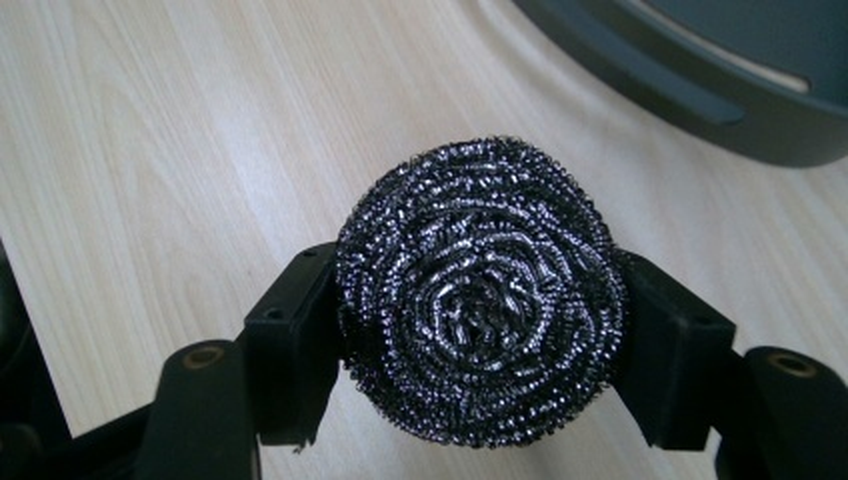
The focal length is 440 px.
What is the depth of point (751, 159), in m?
0.158
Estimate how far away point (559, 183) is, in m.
0.066
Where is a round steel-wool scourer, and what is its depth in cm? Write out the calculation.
Pixel: (481, 315)
Endpoints: (471, 142), (492, 447)
Apparent size = √((492 − 471)² + (447 − 142)²) = 306 px
Actual size ≈ 4.7 cm
Depth = focal length × actual size / apparent size = 440 × 4.7 / 306 = 6.8 cm
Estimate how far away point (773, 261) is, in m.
0.155
